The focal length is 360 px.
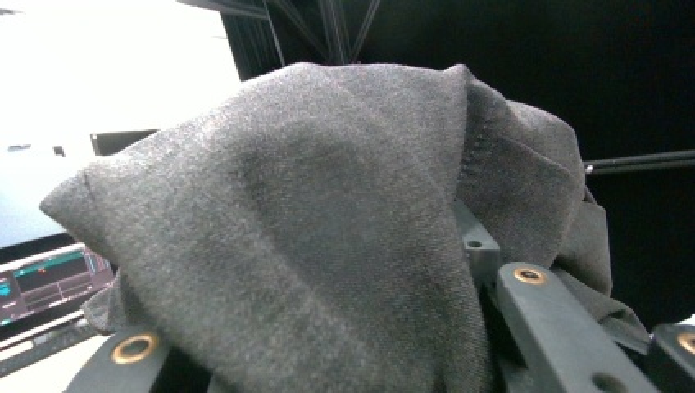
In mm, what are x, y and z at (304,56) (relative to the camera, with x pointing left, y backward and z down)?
(193, -1566, -620)

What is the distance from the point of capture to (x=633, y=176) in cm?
110.5

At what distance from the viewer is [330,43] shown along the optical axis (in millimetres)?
1635

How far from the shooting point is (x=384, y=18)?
4.846ft

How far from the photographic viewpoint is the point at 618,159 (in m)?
1.11

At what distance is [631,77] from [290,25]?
1.24m

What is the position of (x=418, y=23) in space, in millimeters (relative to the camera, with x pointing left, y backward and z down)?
(-278, -1387, -678)

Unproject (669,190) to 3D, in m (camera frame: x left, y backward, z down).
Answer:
(-0.975, -1.069, -0.019)

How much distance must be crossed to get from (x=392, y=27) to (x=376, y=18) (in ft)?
0.31

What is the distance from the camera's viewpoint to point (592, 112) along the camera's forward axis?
1.14m

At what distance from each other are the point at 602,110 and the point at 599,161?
0.16 meters

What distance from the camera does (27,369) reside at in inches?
44.28

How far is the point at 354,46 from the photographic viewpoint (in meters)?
1.60

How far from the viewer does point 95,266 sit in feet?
4.78

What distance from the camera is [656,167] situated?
1.07 metres
